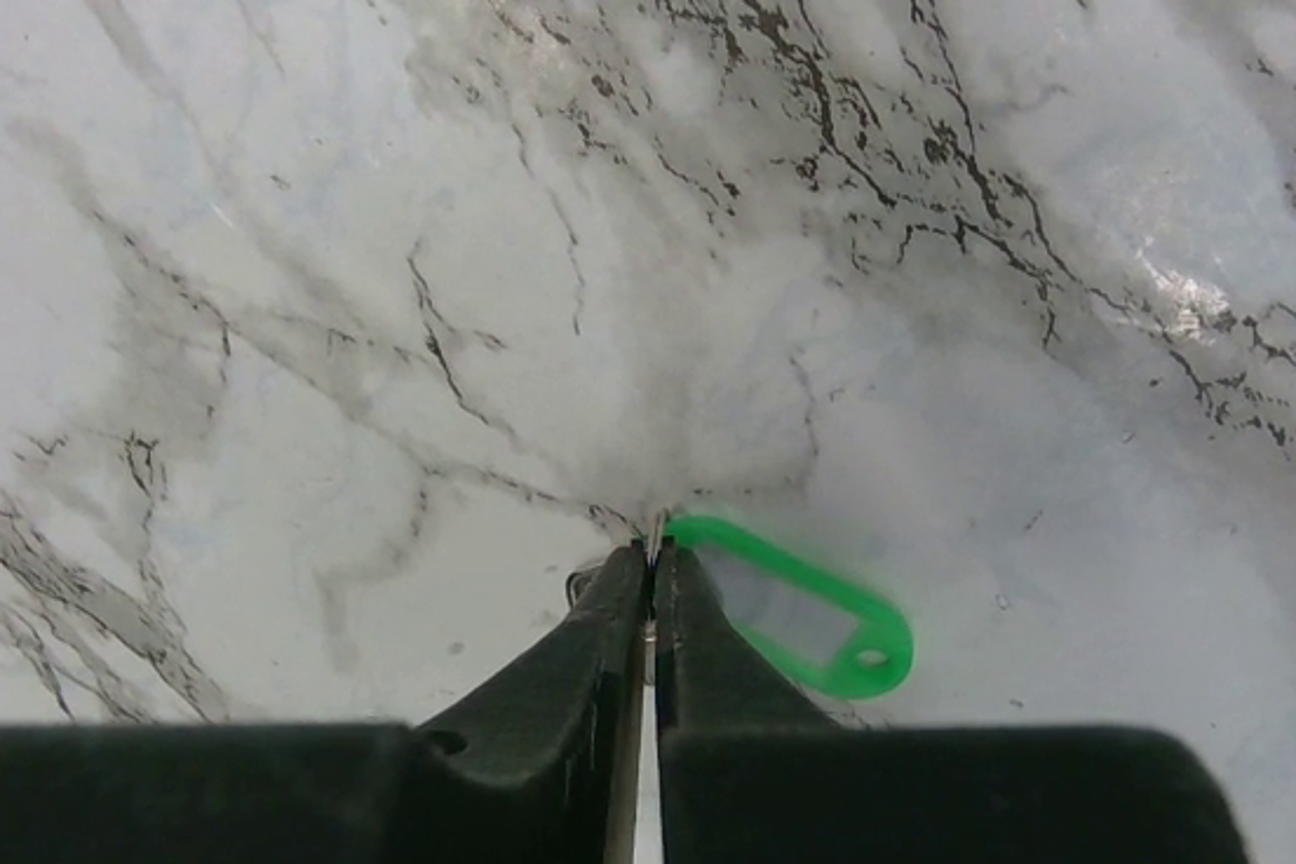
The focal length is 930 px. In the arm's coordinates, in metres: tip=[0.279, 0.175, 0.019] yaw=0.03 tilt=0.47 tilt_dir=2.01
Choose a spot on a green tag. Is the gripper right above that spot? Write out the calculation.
Green tag: pixel (869, 665)
Going straight down, the gripper lands at: (663, 546)
Error right in the picture ≈ 0.035 m
Error up in the picture ≈ -0.020 m
Picture right, in the arm's axes = (cos(yaw), sin(yaw)) = (cos(0.03), sin(0.03)) = (1.000, 0.030)
Picture up, in the arm's axes = (-sin(yaw), cos(yaw)) = (-0.030, 1.000)
Move = error right × picture right + error up × picture up = 0.035 × (1.000, 0.030) + (-0.020) × (-0.030, 1.000) = (0.036, -0.019) m
New position = tip + move = (0.279, 0.175) + (0.036, -0.019) = (0.315, 0.156) m
Distance to move = √(0.036² + (-0.019)²) = 0.041 m
Lined up (within 0.02 m)? 0.041 ≥ 0.02, so no
